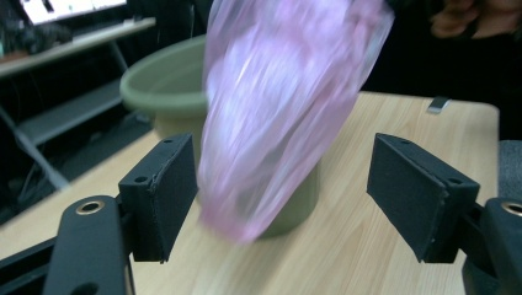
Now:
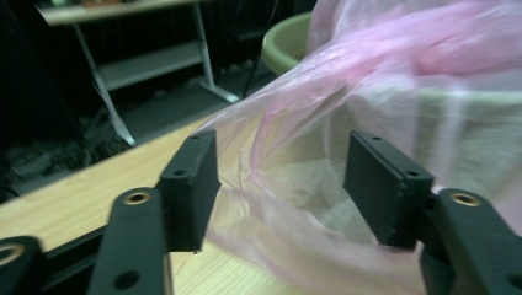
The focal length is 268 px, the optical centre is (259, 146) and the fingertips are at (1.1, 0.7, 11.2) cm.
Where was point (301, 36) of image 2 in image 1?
[168, 69]
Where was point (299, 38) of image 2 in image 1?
[163, 73]
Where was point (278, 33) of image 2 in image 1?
[137, 75]
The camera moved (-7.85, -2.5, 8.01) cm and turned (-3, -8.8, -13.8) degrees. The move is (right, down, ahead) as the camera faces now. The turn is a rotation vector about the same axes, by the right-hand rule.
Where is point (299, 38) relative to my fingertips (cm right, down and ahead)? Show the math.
Match in image 1: (163, 73)
Lens distortion: small
With the camera's turn undone = (163, 73) rotated by (3, 8.8, 13.8) degrees = (227, 45)
Parallax in x = 227 - 299 = -72 px
Pixels from centre = 227 - 259 = -32 px
Depth = (focal length * move right - pixels from centre * move ahead) / parallax = (268 * (-7.85) - (-32) * 8.01) / (-72) = (-2103.8 - (-256.32)) / (-72) = -1847.48 / (-72) = 25.7 cm
Right of the camera = (x - centre x) * depth / focal length = (299 - 259) * 25.7 / 268 = 3.8 cm
Down from the camera = (y - centre y) * depth / focal length = (38 - 146) * 25.7 / 268 = -10.4 cm
Offset = (right, down, depth) - fingertips = (3.8, -10.4, 25.7) - (1.1, 0.7, 11.2) = (2.7, -11.1, 14.5) cm
Between the fingers? no
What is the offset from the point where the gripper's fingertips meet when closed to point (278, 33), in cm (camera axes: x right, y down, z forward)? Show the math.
Match in image 1: (137, 75)
Lens distortion: small
With the camera's turn undone = (137, 75) rotated by (3, 8.8, 13.8) degrees = (203, 42)
Parallax in x = 203 - 278 = -75 px
Pixels from centre = 203 - 259 = -56 px
Depth = (focal length * move right - pixels from centre * move ahead) / parallax = (268 * (-7.85) - (-56) * 8.01) / (-75) = (-2103.8 - (-448.56)) / (-75) = -1655.24 / (-75) = 22.1 cm
Right of the camera = (x - centre x) * depth / focal length = (278 - 259) * 22.1 / 268 = 1.6 cm
Down from the camera = (y - centre y) * depth / focal length = (33 - 146) * 22.1 / 268 = -9.3 cm
Offset = (right, down, depth) - fingertips = (1.6, -9.3, 22.1) - (1.1, 0.7, 11.2) = (0.5, -10.0, 10.9) cm
Between the fingers? no
